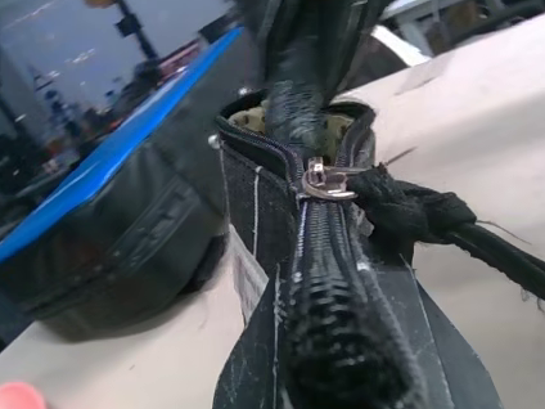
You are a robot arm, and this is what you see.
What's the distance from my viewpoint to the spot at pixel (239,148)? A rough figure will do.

roughly 13 centimetres

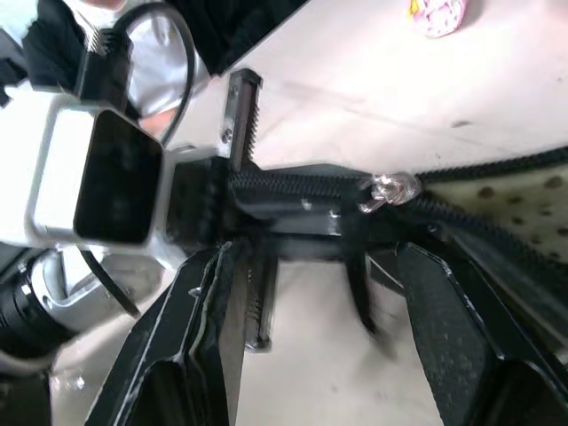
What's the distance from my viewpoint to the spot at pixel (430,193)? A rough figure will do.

roughly 9 centimetres

